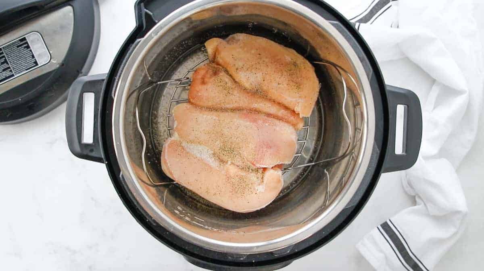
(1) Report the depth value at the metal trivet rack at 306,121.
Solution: 64 centimeters
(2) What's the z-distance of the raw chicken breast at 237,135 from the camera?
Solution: 58 centimeters
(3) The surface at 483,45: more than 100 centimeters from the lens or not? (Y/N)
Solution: N
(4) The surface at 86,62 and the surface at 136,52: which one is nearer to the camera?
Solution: the surface at 136,52
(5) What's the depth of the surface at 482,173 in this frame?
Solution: 72 centimeters
